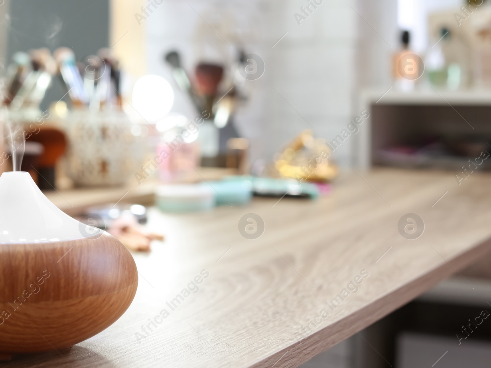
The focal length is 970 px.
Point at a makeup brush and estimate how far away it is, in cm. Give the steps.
Location: (183, 79)
Edge pixels: (168, 52), (201, 111)
Size in the image = sqrt((201 - 168)^2 + (111 - 52)^2) = 68 px
Actual size: about 9.7 cm
Distance from the camera = focal length * actual size / size in the image = 970 * 9.7 / 68 = 138.4 cm
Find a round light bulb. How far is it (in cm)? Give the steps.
Location: (152, 97)
Edge pixels: (149, 75), (156, 121)
Size in the image = sqrt((156 - 149)^2 + (121 - 75)^2) = 47 px
Actual size: about 7.1 cm
Distance from the camera = focal length * actual size / size in the image = 970 * 7.1 / 47 = 146.5 cm
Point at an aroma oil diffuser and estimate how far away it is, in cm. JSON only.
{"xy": [15, 275], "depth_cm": 61.5}
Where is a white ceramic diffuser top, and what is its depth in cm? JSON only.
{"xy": [15, 216], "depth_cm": 63.8}
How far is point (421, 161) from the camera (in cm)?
154.5
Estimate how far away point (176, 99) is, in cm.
153.2
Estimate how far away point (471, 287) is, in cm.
126.0
